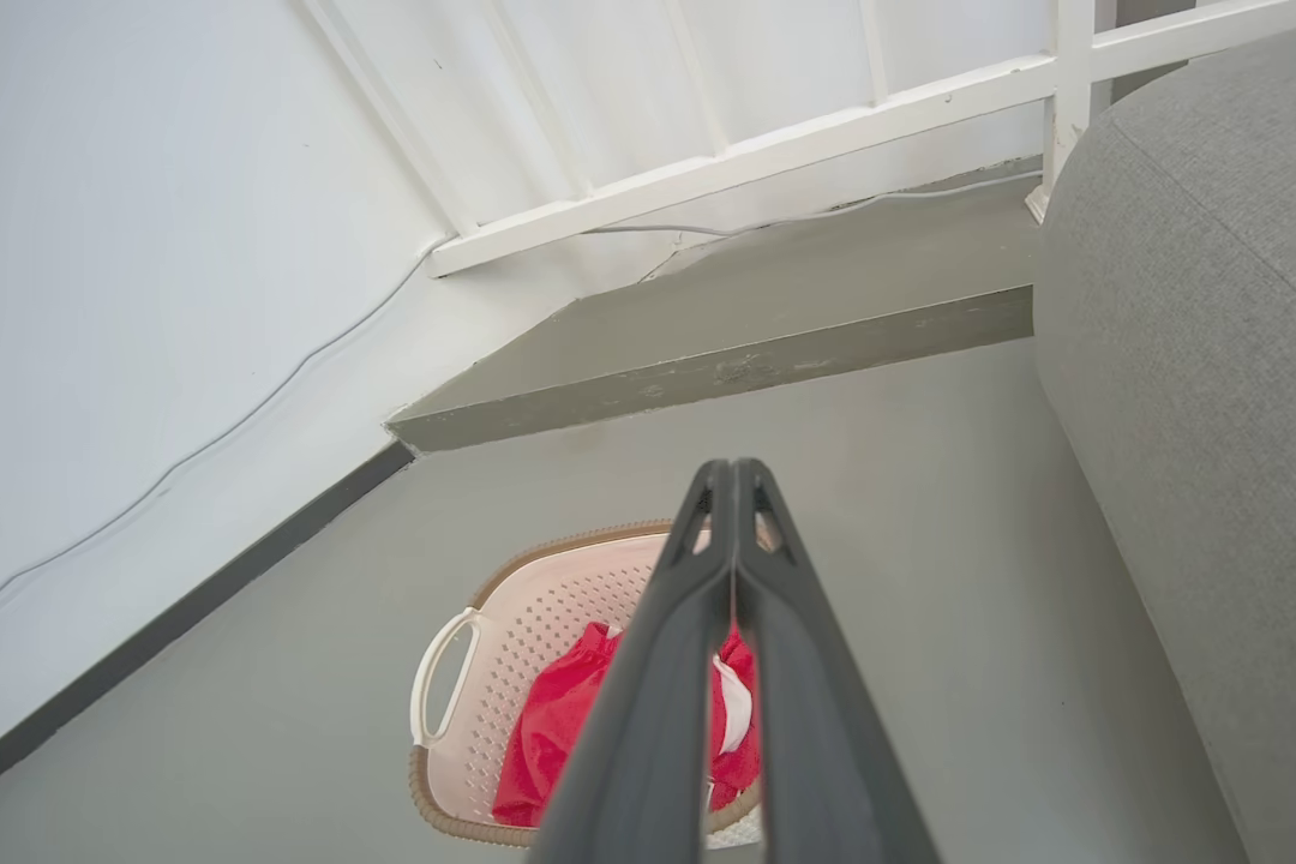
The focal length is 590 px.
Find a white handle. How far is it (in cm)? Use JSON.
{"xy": [469, 619], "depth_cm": 48.1}
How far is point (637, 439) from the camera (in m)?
0.791
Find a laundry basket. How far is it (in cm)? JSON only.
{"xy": [571, 583], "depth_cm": 52.7}
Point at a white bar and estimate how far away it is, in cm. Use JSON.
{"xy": [1014, 82], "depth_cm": 62.6}
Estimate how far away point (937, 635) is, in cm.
47.7
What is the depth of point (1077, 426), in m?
0.416
